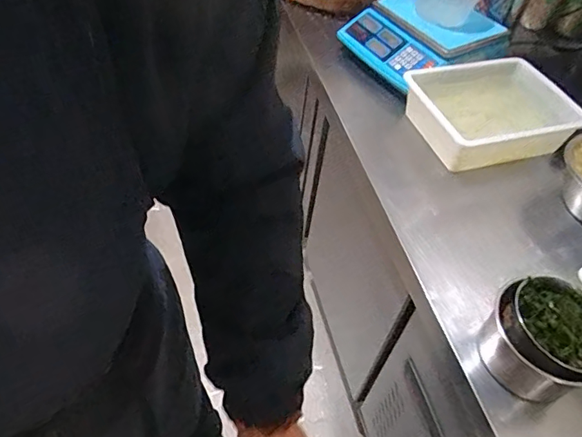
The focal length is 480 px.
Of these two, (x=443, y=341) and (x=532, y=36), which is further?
(x=532, y=36)

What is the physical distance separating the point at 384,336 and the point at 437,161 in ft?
1.246

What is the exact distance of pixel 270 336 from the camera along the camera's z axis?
425mm

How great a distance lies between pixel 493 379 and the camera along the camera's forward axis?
0.687 metres

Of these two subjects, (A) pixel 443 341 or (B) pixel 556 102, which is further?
(B) pixel 556 102

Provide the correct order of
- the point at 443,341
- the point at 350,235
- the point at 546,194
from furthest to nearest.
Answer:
the point at 350,235 > the point at 546,194 > the point at 443,341

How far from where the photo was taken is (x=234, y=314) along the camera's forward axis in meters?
0.434

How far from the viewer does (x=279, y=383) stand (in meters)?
0.431

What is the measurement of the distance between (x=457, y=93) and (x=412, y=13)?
0.225 meters

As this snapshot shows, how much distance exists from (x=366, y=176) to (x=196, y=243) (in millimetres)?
551

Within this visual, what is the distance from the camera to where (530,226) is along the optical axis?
91.4cm

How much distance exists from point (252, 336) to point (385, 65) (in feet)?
2.691

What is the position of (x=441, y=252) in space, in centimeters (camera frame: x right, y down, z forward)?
(25.8, 5.9, 82.2)

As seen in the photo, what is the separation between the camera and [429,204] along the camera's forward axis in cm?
90.5

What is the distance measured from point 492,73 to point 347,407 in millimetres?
1000

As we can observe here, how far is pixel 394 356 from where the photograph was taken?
97.2 centimetres

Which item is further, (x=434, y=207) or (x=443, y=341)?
(x=434, y=207)

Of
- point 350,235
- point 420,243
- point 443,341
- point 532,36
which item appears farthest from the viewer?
point 532,36

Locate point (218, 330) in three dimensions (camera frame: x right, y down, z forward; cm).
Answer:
(-6.8, 10.6, 45.5)

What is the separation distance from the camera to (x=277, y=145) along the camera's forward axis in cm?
38.5

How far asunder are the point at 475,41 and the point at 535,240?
503mm

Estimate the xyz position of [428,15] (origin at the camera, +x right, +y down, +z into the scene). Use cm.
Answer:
(30.7, -45.3, 105.7)

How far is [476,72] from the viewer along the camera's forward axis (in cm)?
113.2
